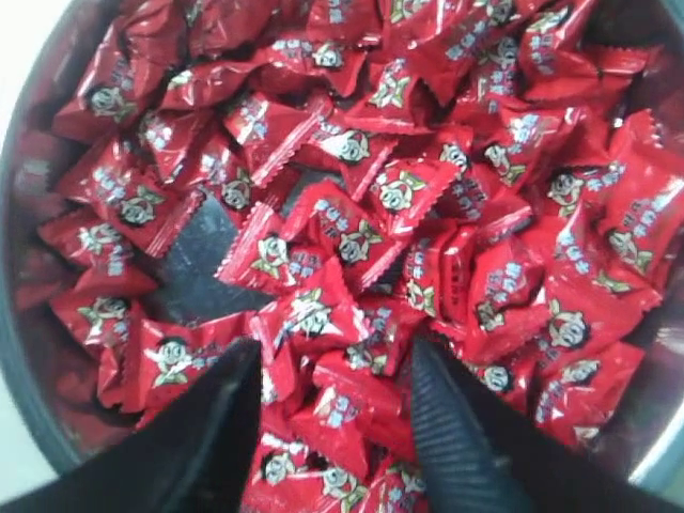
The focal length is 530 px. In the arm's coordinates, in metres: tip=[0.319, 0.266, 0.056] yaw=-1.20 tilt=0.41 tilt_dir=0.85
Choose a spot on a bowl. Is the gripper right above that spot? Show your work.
Bowl: at (48, 371)
Going straight down, the gripper lands at: (362, 339)
Error right in the image ≈ -0.102 m
Error up in the image ≈ -0.015 m
Image right, in the arm's axes = (cos(yaw), sin(yaw)) = (cos(-1.20), sin(-1.20)) = (0.362, -0.932)
Image up, in the arm's axes = (-sin(yaw), cos(yaw)) = (0.932, 0.362)
Move = error right × image right + error up × image up = -0.102 × (0.362, -0.932) + (-0.015) × (0.932, 0.362) = (-0.051, 0.090) m
Target = tip + move = (0.319, 0.266) + (-0.051, 0.090) = (0.268, 0.356) m
Distance to move = √((-0.051)² + 0.090²) = 0.103 m
Lined up (within 0.02 m)? 0.103 ≥ 0.02, so no
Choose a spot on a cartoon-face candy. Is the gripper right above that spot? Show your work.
Cartoon-face candy: at (569, 328)
Going straight down, the gripper lands at: (362, 339)
Error right in the image ≈ 0.062 m
Error up in the image ≈ 0.005 m
Image right, in the arm's axes = (cos(yaw), sin(yaw)) = (cos(-1.20), sin(-1.20)) = (0.362, -0.932)
Image up, in the arm's axes = (-sin(yaw), cos(yaw)) = (0.932, 0.362)
Move = error right × image right + error up × image up = 0.062 × (0.362, -0.932) + 0.005 × (0.932, 0.362) = (0.027, -0.056) m
Target = tip + move = (0.319, 0.266) + (0.027, -0.056) = (0.346, 0.210) m
Distance to move = √(0.027² + (-0.056)²) = 0.062 m
Lined up (within 0.02 m)? 0.062 ≥ 0.02, so no
